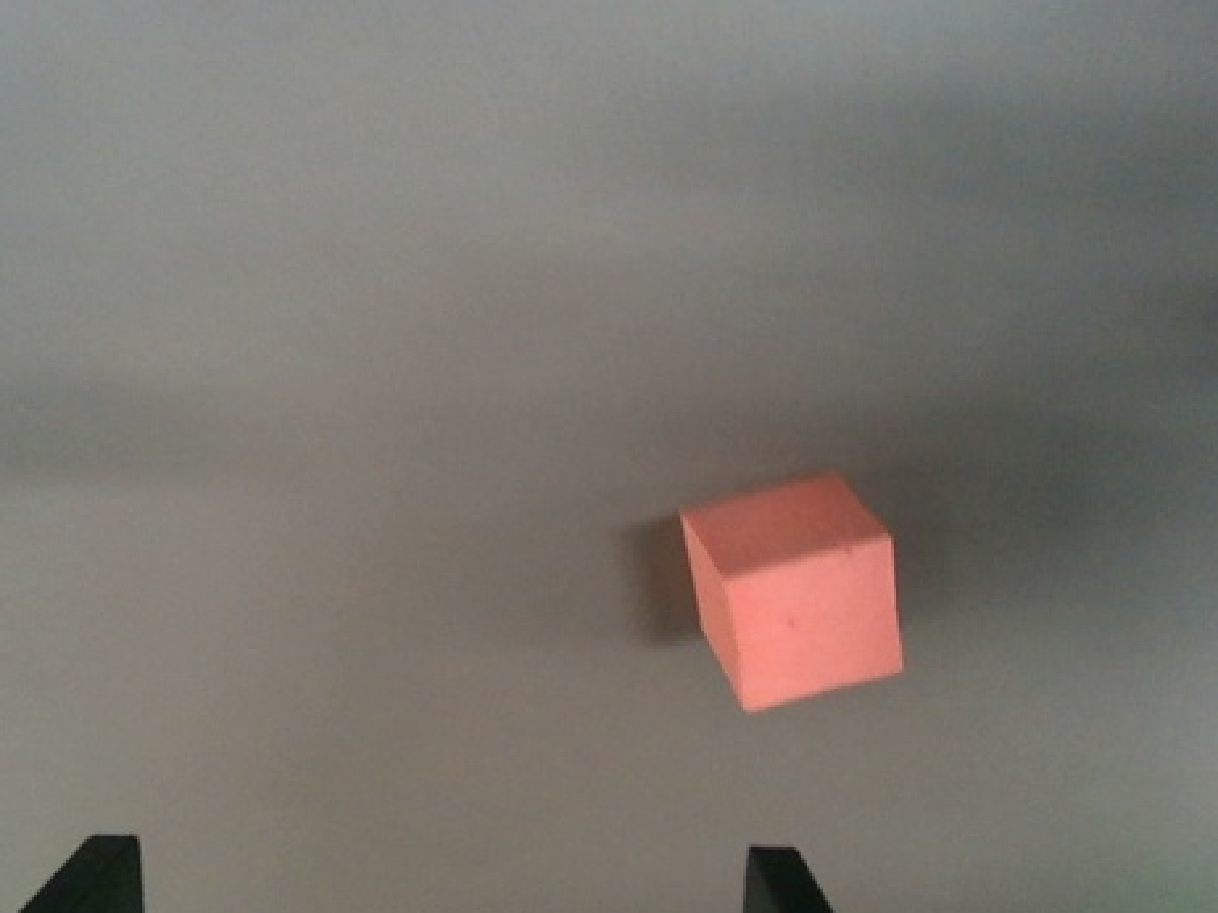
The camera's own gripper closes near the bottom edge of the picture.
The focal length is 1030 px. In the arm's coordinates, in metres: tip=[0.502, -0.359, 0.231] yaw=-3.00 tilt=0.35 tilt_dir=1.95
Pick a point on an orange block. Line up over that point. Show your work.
Orange block: at (792, 563)
Where the gripper would land: (424, 419)
Gap right in the image ≈ 0.124 m
Gap up in the image ≈ -0.038 m
Image right, in the arm's axes = (cos(yaw), sin(yaw)) = (cos(-3.00), sin(-3.00)) = (-0.990, -0.141)
Image up, in the arm's axes = (-sin(yaw), cos(yaw)) = (0.141, -0.990)
Move = gap right × image right + gap up × image up = 0.124 × (-0.990, -0.141) + (-0.038) × (0.141, -0.990) = (-0.128, 0.020) m
New position = tip + move = (0.502, -0.359) + (-0.128, 0.020) = (0.374, -0.339) m
Length of the move = √((-0.128)² + 0.020²) = 0.130 m
Lined up before the move (within 0.02 m)? 0.130 ≥ 0.02, so no
